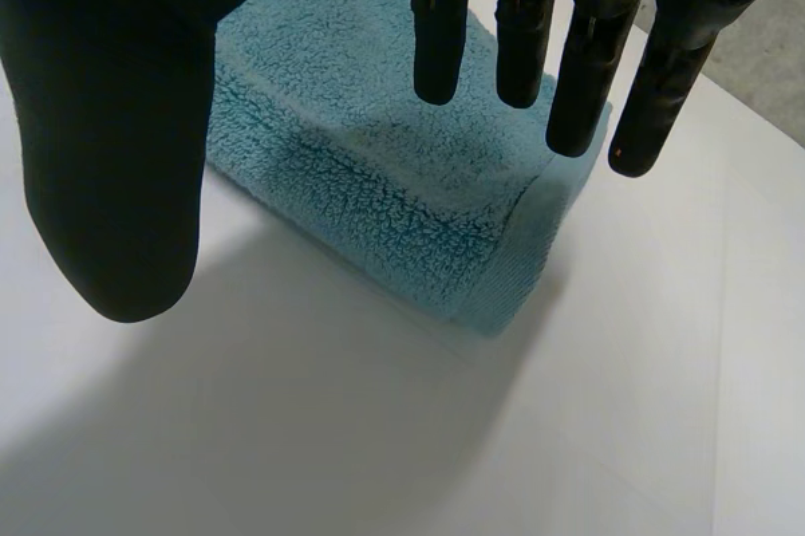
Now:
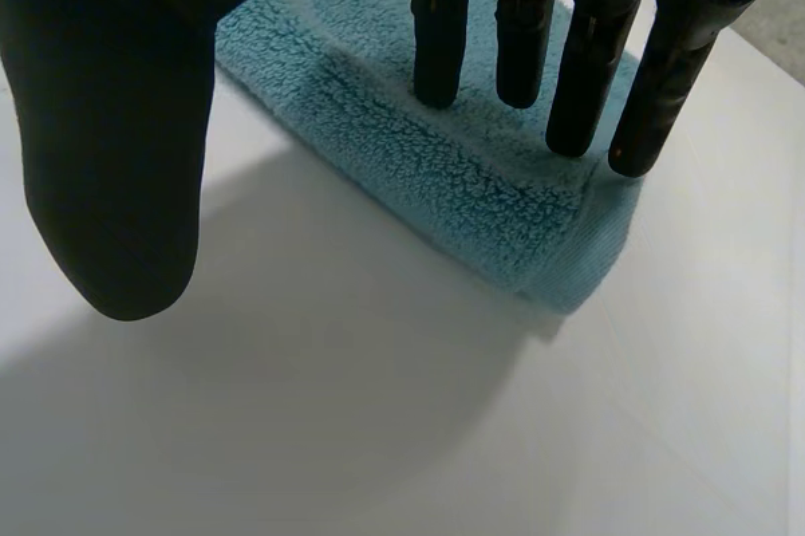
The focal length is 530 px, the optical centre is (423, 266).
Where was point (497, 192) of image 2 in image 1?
[421, 226]
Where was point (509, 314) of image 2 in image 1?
[437, 342]
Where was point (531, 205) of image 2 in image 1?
[453, 238]
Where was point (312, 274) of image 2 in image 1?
[238, 315]
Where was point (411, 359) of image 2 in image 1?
[338, 393]
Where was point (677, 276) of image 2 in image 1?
[608, 294]
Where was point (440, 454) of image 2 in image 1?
[366, 485]
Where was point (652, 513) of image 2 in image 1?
[582, 527]
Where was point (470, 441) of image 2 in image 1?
[397, 469]
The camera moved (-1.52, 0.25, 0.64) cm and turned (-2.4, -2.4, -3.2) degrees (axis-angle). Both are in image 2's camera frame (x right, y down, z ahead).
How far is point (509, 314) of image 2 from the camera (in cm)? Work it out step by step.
In image 1: (437, 342)
Lens distortion: small
Corrected for the turn = (437, 342) rotated by (2.4, 2.4, 3.2) degrees = (455, 321)
Disparity in x = 455 − 509 = -54 px
Pixels from centre = 455 − 423 = 32 px
Depth = (focal length × move right − pixels from centre × move ahead) / disparity = (530 × (-1.52) − 32 × 0.64) / (-54) = (-805.6 − 20.48) / (-54) = -826.08 / (-54) = 15.3 cm
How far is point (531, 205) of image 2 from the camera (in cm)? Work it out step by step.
In image 1: (453, 238)
Lens distortion: small
Corrected for the turn = (453, 238) rotated by (2.4, 2.4, 3.2) degrees = (478, 218)
Disparity in x = 478 − 531 = -53 px
Pixels from centre = 478 − 423 = 55 px
Depth = (focal length × move right − pixels from centre × move ahead) / disparity = (530 × (-1.52) − 55 × 0.64) / (-53) = (-805.6 − 35.2) / (-53) = -840.8 / (-53) = 15.9 cm
